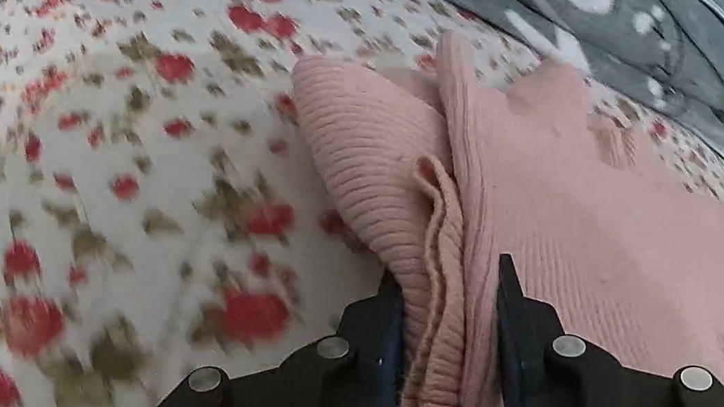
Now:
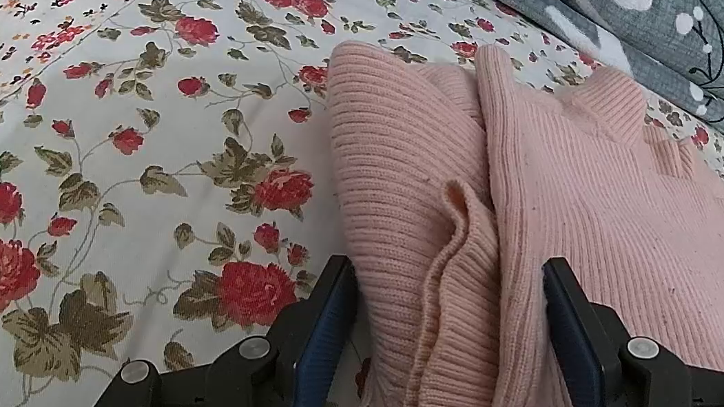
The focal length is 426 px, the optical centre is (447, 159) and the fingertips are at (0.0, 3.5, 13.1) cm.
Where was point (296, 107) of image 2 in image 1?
[276, 140]
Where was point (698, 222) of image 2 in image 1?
[653, 211]
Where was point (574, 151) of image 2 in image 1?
[531, 153]
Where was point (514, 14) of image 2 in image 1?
[476, 19]
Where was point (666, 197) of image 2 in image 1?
[620, 189]
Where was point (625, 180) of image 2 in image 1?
[580, 175]
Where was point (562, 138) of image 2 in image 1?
[519, 142]
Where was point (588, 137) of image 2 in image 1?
[544, 139]
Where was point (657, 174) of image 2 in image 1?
[610, 168]
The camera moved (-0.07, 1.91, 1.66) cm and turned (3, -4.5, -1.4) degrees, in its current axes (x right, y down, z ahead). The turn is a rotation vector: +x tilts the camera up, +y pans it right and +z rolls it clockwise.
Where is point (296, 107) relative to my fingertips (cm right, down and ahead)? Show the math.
In image 1: (276, 140)
Lens distortion: small
With the camera's turn undone = (276, 140) rotated by (-3, 4.5, 1.4) degrees = (314, 159)
Parallax in y = 159 - 107 = 52 px
Pixels from centre = 159 - 159 = 0 px
Depth = (focal length * move down - pixels from centre * move ahead) / parallax = (426 * 1.91 - 0 * 1.66) / 52 = (813.66 - 0) / 52 = 813.66 / 52 = 15.6 cm
Right of the camera: about -5.9 cm
Down from the camera: about -2.0 cm
From the fingertips = (right, down, depth) - fingertips = (-5.9, -2.0, 15.6) - (0.0, 3.5, 13.1) = (-5.9, -5.5, 2.5) cm
Is that point where the fingertips would close? no
